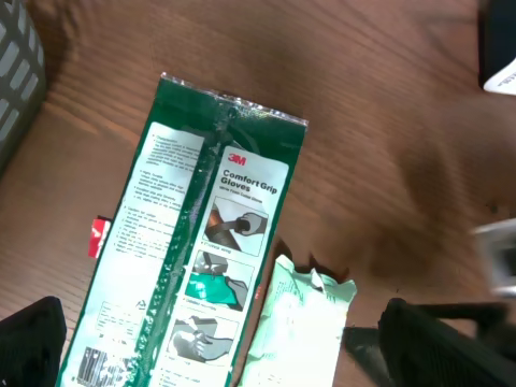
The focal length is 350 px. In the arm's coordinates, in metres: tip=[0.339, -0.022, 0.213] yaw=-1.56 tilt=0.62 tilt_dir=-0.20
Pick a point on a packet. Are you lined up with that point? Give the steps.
Packet: pixel (186, 247)
Where the gripper would land if it went straight down: (182, 270)
Error right in the picture ≈ 0.002 m
Error up in the picture ≈ 0.019 m
Picture right, in the arm's axes = (cos(yaw), sin(yaw)) = (cos(-1.56), sin(-1.56)) = (0.011, -1.000)
Picture up, in the arm's axes = (-sin(yaw), cos(yaw)) = (1.000, 0.011)
Move = error right × picture right + error up × picture up = 0.002 × (0.011, -1.000) + 0.019 × (1.000, 0.011) = (0.019, -0.002) m
Target = tip + move = (0.339, -0.022) + (0.019, -0.002) = (0.358, -0.024) m
Distance to move = √(0.019² + (-0.002)²) = 0.019 m
Lined up (within 0.02 m)? 0.019 < 0.02, so yes
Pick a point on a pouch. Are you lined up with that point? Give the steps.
Pouch: pixel (298, 327)
Where the gripper would land if it went straight down: (182, 270)
Error right in the picture ≈ 0.097 m
Error up in the picture ≈ -0.047 m
Picture right, in the arm's axes = (cos(yaw), sin(yaw)) = (cos(-1.56), sin(-1.56)) = (0.011, -1.000)
Picture up, in the arm's axes = (-sin(yaw), cos(yaw)) = (1.000, 0.011)
Move = error right × picture right + error up × picture up = 0.097 × (0.011, -1.000) + (-0.047) × (1.000, 0.011) = (-0.046, -0.098) m
Target = tip + move = (0.339, -0.022) + (-0.046, -0.098) = (0.293, -0.120) m
Distance to move = √((-0.046)² + (-0.098)²) = 0.108 m
Lined up (within 0.02 m)? 0.108 ≥ 0.02, so no
